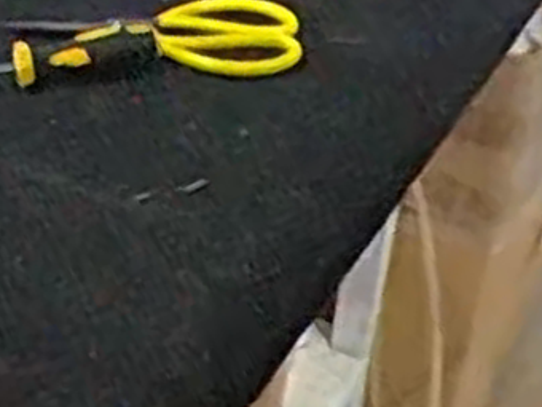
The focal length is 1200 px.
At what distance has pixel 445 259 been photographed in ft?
4.378

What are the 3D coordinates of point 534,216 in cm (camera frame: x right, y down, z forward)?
(29.7, 1.4, 141.0)

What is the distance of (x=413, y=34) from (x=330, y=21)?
0.223ft

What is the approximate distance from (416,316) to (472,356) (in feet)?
0.401

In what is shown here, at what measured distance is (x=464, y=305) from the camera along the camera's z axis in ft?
4.616

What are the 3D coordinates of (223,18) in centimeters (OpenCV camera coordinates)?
(-3.5, -13.9, 90.2)

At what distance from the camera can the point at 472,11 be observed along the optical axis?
94.6cm

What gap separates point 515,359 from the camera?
1.630 metres

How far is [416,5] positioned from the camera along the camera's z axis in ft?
3.054

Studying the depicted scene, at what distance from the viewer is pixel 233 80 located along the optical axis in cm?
85.8

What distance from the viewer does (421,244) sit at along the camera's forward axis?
4.368 feet

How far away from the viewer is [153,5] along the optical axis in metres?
0.976

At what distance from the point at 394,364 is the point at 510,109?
36.9cm

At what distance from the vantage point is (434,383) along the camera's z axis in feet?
4.801

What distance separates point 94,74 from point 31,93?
0.156 feet

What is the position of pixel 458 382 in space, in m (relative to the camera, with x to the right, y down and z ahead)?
(0.227, 0.219, 1.520)
